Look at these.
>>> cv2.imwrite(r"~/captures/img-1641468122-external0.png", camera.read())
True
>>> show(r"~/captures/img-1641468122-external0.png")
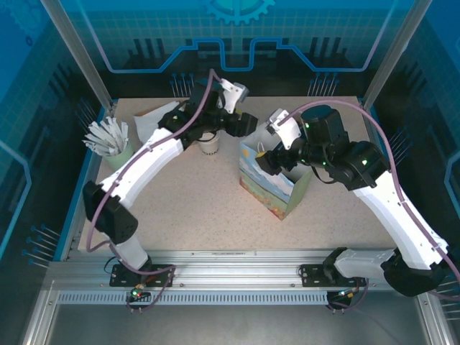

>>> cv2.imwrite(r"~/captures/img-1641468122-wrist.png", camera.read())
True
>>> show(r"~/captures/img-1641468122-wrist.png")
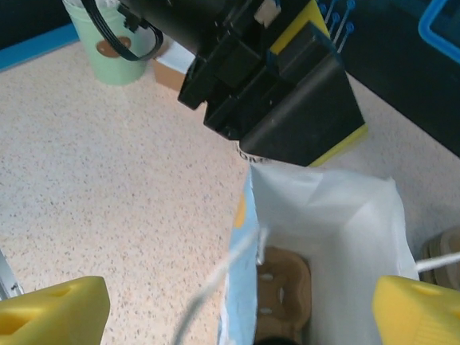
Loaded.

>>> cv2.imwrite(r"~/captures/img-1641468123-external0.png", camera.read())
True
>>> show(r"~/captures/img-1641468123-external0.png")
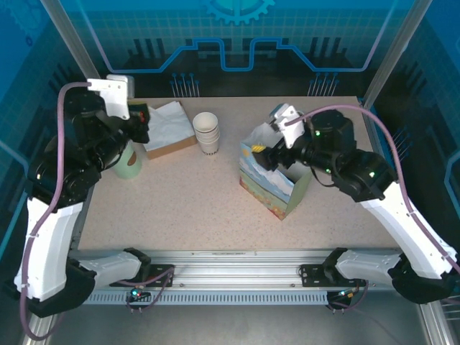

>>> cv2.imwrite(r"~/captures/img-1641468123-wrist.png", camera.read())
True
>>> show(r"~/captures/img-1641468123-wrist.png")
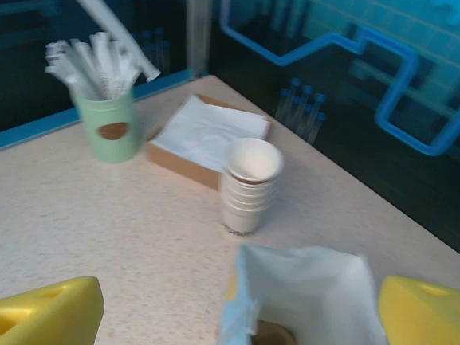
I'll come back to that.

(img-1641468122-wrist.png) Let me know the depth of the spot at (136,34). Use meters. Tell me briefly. I'd estimate 0.561 m.
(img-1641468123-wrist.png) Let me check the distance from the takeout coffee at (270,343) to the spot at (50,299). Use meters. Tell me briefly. About 0.427 m apart.
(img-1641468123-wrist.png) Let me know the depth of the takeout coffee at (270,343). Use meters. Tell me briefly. The takeout coffee at (270,343) sits about 0.433 m away.
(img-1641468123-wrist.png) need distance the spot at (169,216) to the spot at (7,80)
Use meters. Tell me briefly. About 0.445 m, straight-line.
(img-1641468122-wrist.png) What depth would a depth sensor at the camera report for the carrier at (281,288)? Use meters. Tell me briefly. The carrier at (281,288) sits about 0.436 m away.
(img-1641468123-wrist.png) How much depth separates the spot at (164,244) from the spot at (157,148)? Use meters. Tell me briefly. My estimate is 0.093 m.
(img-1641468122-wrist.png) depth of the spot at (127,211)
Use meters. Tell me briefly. Looks like 0.484 m.
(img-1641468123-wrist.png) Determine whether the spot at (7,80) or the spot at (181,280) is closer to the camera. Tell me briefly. The spot at (181,280) sits closer.
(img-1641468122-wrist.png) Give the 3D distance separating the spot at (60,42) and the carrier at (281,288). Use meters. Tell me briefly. About 0.664 m.
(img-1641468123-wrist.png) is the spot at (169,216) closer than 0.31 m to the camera No.
